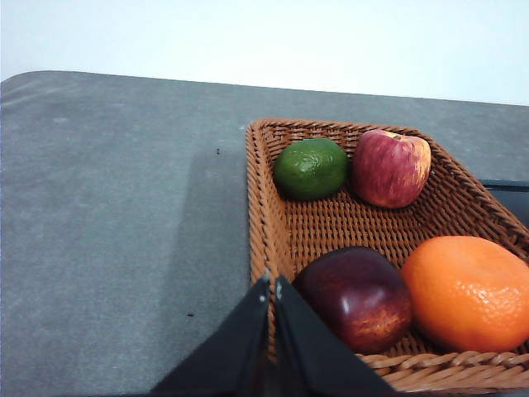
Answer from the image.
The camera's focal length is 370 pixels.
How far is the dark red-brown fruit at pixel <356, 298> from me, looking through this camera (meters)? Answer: 0.195 meters
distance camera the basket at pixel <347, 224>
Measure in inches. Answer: 13.5 inches
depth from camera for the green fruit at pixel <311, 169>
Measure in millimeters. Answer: 335 millimeters
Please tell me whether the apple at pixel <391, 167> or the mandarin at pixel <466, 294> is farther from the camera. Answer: The apple
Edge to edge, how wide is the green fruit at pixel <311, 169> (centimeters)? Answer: 7.0 centimeters
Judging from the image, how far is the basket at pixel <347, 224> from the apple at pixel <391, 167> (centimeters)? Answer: 6.4 centimeters
